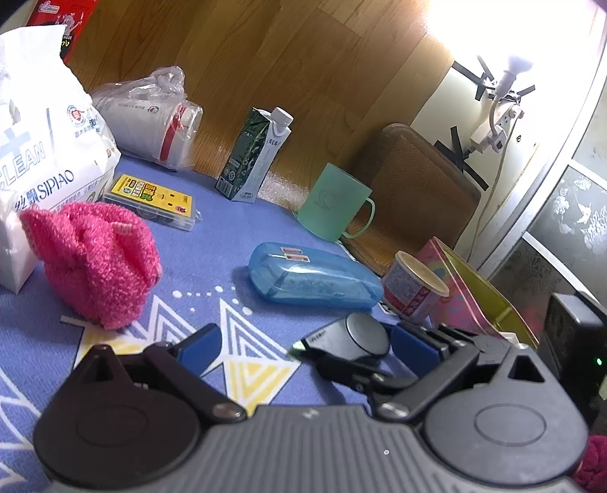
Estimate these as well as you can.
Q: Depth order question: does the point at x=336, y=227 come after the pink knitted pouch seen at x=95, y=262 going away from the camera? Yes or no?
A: Yes.
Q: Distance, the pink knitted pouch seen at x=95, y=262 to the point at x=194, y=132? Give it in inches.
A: 10.4 inches.
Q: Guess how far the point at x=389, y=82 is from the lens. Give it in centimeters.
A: 40.7 centimeters.
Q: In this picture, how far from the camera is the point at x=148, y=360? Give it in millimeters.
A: 78 millimeters.
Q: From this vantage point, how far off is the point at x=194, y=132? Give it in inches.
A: 11.9 inches.
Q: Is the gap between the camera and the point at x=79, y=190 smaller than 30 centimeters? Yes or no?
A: Yes.
